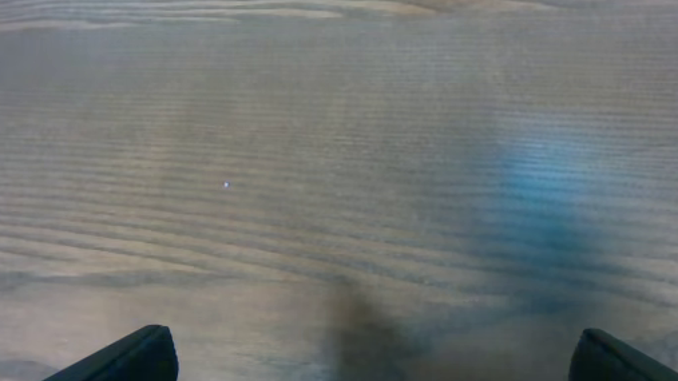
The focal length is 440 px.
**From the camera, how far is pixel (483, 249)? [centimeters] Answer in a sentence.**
Pixel (483, 249) is at a depth of 18.9 cm.

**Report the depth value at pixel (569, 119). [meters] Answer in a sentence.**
In this image, the depth of pixel (569, 119) is roughly 0.214 m.

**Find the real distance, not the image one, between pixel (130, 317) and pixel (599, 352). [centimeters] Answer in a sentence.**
A string stretched from pixel (130, 317) to pixel (599, 352) would measure 19.9 cm.

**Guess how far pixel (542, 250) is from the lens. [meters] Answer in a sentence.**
The estimated depth of pixel (542, 250) from the camera is 0.183 m.

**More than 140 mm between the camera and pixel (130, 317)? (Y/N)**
Y

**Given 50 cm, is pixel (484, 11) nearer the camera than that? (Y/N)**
Y

